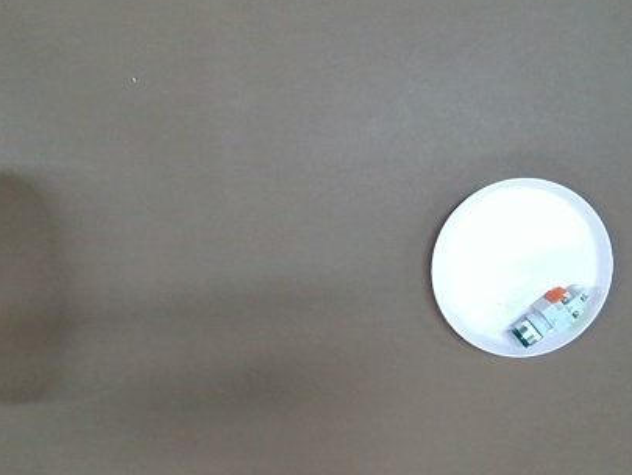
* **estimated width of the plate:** 0.19m.
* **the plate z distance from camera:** 0.62m.
